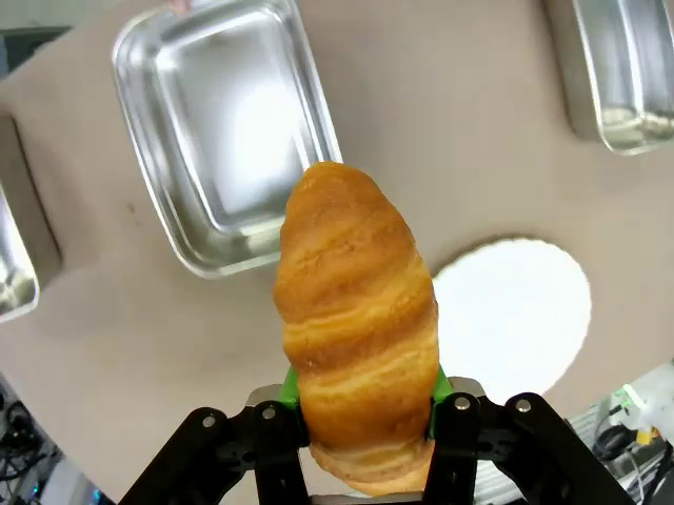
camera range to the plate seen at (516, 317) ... 14 inches
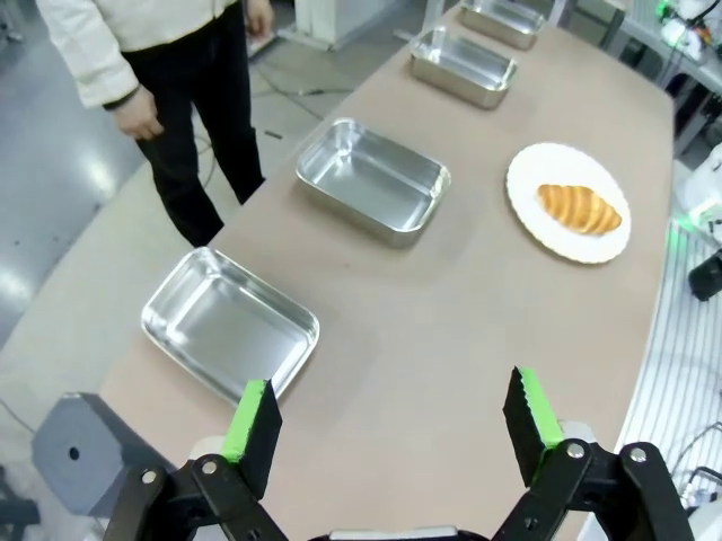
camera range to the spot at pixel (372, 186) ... 22 inches
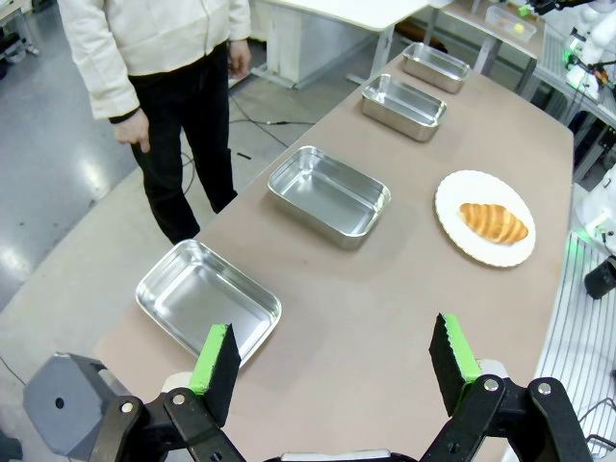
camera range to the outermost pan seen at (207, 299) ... 19 inches
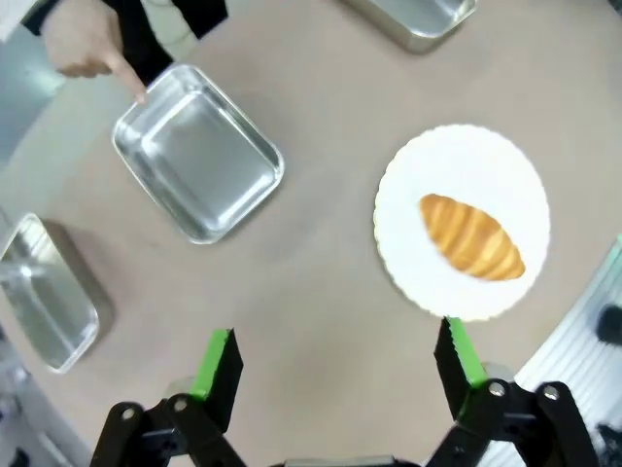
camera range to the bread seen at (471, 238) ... 14 inches
